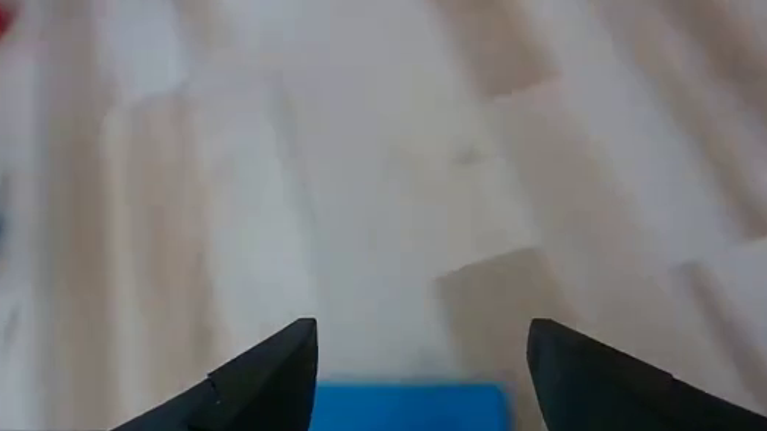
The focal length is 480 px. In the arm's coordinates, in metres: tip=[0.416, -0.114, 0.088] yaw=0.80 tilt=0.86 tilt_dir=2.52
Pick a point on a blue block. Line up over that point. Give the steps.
Blue block: at (406, 428)
Going straight down, the gripper lands at: (442, 400)
Error right in the picture ≈ -0.012 m
Error up in the picture ≈ -0.009 m
Picture right, in the arm's axes = (cos(yaw), sin(yaw)) = (cos(0.80), sin(0.80)) = (0.697, 0.717)
Picture up, in the arm's axes = (-sin(yaw), cos(yaw)) = (-0.717, 0.697)
Move = error right × picture right + error up × picture up = -0.012 × (0.697, 0.717) + (-0.009) × (-0.717, 0.697) = (-0.002, -0.015) m
Target = tip + move = (0.416, -0.114) + (-0.002, -0.015) = (0.414, -0.129) m
Distance to move = √((-0.002)² + (-0.015)²) = 0.015 m
Lined up before the move (within 0.02 m)? 0.015 < 0.02, so yes
